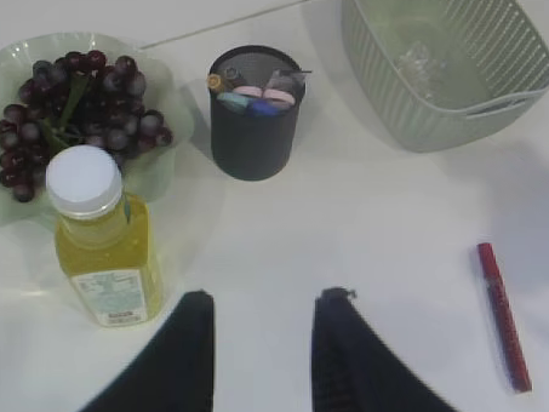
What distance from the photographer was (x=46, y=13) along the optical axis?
64.4 centimetres

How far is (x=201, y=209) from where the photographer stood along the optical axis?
1.812 feet

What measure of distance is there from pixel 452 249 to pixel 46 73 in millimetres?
407

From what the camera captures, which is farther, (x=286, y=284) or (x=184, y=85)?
(x=184, y=85)

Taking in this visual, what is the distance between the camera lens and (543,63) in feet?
1.849

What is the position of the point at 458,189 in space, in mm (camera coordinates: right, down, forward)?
(179, -16, 588)

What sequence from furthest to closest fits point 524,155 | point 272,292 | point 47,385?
point 524,155
point 272,292
point 47,385

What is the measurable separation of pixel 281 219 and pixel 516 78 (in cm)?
27.6

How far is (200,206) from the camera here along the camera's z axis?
55.4 cm

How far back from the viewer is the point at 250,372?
1.602 feet

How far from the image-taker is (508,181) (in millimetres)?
599

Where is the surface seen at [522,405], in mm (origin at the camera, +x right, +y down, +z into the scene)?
(199, 159, 499)

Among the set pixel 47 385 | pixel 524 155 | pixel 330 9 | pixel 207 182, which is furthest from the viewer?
pixel 330 9

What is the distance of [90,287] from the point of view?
40.2 cm

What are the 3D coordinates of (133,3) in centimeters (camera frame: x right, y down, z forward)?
(-16.0, -23.1, 66.4)

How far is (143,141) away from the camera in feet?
1.742

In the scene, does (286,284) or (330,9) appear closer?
(286,284)

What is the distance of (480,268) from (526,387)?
4.15 inches

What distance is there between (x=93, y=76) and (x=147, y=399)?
49.8 centimetres

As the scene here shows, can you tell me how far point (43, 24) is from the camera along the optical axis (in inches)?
25.05

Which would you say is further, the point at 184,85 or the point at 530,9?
the point at 530,9

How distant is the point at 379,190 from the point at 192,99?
212mm

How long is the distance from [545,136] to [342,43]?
235mm
